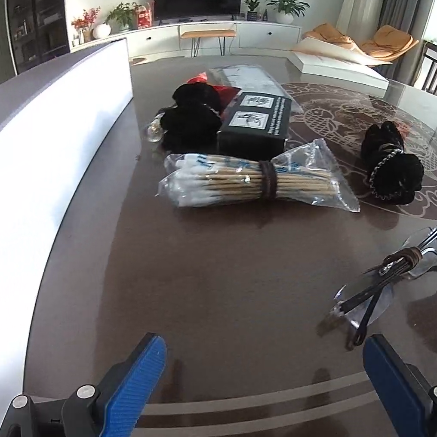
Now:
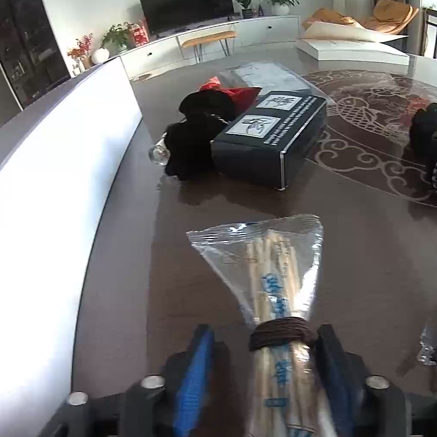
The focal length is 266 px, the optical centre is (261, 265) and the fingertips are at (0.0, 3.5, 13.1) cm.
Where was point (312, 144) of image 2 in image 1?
[282, 140]
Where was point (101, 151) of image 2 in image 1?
[92, 123]
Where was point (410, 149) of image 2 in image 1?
[359, 157]
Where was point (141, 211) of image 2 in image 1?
[118, 178]
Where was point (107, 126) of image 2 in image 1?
[101, 102]
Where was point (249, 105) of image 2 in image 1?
[229, 101]
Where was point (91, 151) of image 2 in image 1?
[82, 122]
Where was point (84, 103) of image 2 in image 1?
[88, 76]
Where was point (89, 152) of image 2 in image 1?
[81, 124]
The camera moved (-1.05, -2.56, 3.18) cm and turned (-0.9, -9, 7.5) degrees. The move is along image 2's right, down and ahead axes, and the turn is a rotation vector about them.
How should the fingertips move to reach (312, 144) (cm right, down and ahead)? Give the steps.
Same point in image 1: (282, 140)
Lens distortion: too large to triangulate
Depth by eye ~ 20.0 cm
Right of the camera ~ 4.2 cm
Down from the camera ~ -9.9 cm
From the fingertips = (right, down, depth) - fingertips = (4.2, -9.9, 20.0) - (0.0, 3.5, 13.1) = (4.2, -13.4, 6.9) cm
Would closing now pinch that exact spot? no
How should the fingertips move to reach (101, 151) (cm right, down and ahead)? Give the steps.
Same point in image 1: (92, 123)
Lens distortion: too large to triangulate
Depth by eye ~ 19.6 cm
Right of the camera ~ -14.8 cm
Down from the camera ~ -10.5 cm
From the fingertips = (right, down, depth) - fingertips = (-14.8, -10.5, 19.6) - (0.0, 3.5, 13.1) = (-14.8, -14.0, 6.5) cm
Would closing now pinch that exact spot? no
